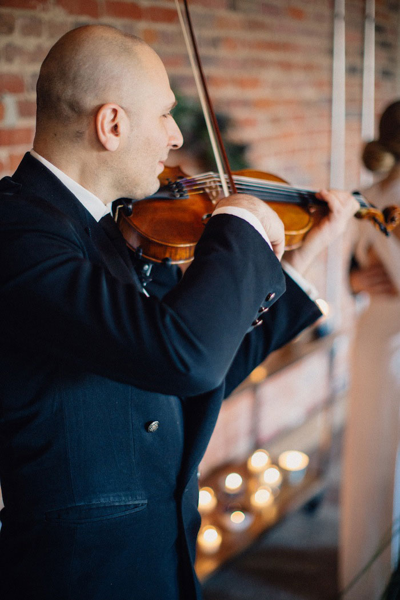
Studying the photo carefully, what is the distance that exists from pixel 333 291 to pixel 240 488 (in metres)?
1.38

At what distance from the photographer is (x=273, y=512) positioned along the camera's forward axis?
2568mm

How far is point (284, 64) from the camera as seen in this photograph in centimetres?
268

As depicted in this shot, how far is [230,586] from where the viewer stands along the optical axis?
241cm

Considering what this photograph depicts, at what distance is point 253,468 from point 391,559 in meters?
0.85

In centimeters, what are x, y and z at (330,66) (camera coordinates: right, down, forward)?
(71, -128, 301)

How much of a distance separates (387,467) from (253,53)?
1889 millimetres

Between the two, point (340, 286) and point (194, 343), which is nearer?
point (194, 343)

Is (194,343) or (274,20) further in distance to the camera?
(274,20)

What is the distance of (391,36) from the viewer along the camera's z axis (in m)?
3.61

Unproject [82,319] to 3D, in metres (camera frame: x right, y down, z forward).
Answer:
(-0.16, 0.03, 0.72)

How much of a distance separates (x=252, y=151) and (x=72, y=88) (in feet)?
5.82

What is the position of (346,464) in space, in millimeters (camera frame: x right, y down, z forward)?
(612, 691, 2295)

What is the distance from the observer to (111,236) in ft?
3.26

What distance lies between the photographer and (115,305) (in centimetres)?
73

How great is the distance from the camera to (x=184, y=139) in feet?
6.79

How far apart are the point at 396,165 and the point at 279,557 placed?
6.06 feet

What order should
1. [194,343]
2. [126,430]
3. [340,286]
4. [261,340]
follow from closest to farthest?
[194,343], [126,430], [261,340], [340,286]

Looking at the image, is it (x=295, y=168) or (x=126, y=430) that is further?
(x=295, y=168)

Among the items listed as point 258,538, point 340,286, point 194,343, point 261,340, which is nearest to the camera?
point 194,343

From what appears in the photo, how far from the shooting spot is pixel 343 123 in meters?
3.20

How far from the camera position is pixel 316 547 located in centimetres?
265

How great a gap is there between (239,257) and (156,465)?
0.43 m
